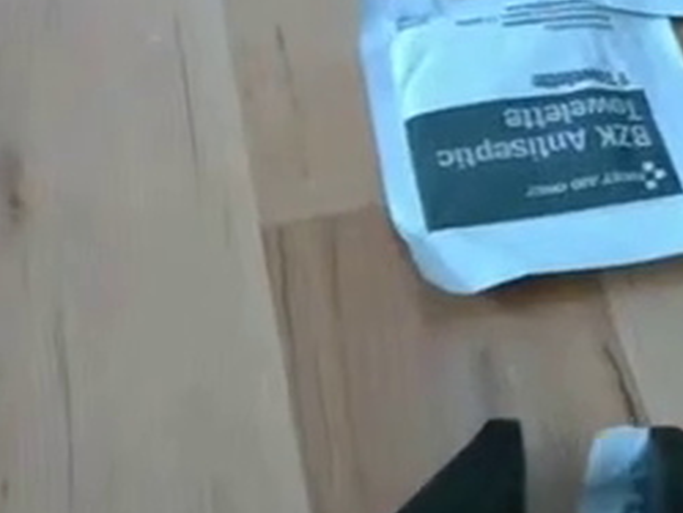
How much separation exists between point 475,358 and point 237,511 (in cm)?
3.3

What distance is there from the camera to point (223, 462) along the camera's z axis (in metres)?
0.106

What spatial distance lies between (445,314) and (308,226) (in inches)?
0.86

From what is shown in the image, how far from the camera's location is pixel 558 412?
0.104 m

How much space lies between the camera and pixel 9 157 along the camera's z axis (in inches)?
5.08

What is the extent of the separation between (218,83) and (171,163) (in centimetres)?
1.4

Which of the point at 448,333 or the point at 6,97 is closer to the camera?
the point at 448,333

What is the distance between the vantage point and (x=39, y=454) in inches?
4.29

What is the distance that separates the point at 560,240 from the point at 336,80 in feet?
0.133

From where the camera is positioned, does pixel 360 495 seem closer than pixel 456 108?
Yes

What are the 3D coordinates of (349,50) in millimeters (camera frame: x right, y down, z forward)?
(2, -29, 132)

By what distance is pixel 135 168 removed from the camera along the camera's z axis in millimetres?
126

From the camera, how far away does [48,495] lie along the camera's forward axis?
0.106 m

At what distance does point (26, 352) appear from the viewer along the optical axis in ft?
0.378

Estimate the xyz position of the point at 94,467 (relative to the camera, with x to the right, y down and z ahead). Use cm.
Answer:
(-2.8, 2.4, 10.7)

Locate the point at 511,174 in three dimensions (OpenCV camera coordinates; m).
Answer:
(0.022, -0.011, 0.116)

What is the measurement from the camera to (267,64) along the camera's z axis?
13.2cm

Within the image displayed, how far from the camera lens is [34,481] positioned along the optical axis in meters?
0.107

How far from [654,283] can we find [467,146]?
0.101ft

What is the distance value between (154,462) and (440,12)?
0.073 meters

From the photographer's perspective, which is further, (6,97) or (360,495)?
(6,97)
